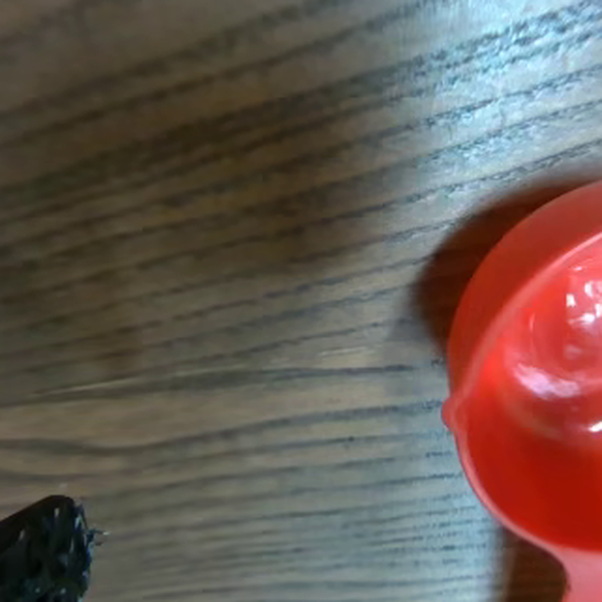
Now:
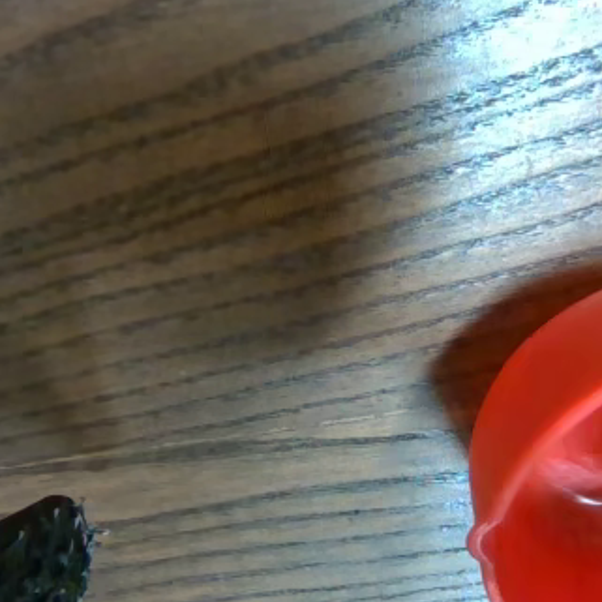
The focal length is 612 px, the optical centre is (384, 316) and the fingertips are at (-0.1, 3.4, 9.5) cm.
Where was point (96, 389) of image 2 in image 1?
[117, 321]
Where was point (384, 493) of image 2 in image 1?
[375, 421]
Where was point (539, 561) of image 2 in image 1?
[514, 455]
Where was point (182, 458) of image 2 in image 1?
[194, 387]
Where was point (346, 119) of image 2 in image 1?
[340, 74]
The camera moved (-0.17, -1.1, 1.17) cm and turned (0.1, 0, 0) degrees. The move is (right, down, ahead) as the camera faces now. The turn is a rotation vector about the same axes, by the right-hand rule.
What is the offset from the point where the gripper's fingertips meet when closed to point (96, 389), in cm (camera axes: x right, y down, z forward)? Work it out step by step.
Match in image 1: (117, 321)
Lens distortion: small
With the camera's turn undone = (117, 321) rotated by (-0.1, 0, 0) degrees = (117, 322)
Disparity in y = 322 - 389 = -67 px
Pixels from centre = 322 - 316 = 6 px
Depth = (focal length * move down - pixels from centre * move ahead) / disparity = (612 * (-1.1) - 6 * 1.17) / (-67) = (-673.2 - 7.02) / (-67) = -680.22 / (-67) = 10.2 cm
Right of the camera = (x - centre x) * depth / focal length = (96 - 384) * 10.2 / 612 = -4.8 cm
Down from the camera = (y - centre y) * depth / focal length = (389 - 316) * 10.2 / 612 = 1.2 cm
From the fingertips = (right, down, depth) - fingertips = (-4.8, 1.2, 10.2) - (-0.1, 3.4, 9.5) = (-4.7, -2.2, 0.7) cm
Between the fingers? maybe
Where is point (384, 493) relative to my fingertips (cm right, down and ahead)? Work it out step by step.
Match in image 1: (375, 421)
Lens distortion: small
With the camera's turn undone = (375, 421) rotated by (-0.1, 0, 0) degrees = (375, 422)
Disparity in y = 422 - 493 = -71 px
Pixels from centre = 422 - 316 = 106 px
Depth = (focal length * move down - pixels from centre * move ahead) / disparity = (612 * (-1.1) - 106 * 1.17) / (-71) = (-673.2 - 124.02) / (-71) = -797.22 / (-71) = 11.2 cm
Right of the camera = (x - centre x) * depth / focal length = (384 - 384) * 11.2 / 612 = 0.0 cm
Down from the camera = (y - centre y) * depth / focal length = (493 - 316) * 11.2 / 612 = 3.2 cm
From the fingertips = (right, down, depth) - fingertips = (0.0, 3.2, 11.2) - (-0.1, 3.4, 9.5) = (0.1, -0.2, 1.7) cm
Between the fingers? no
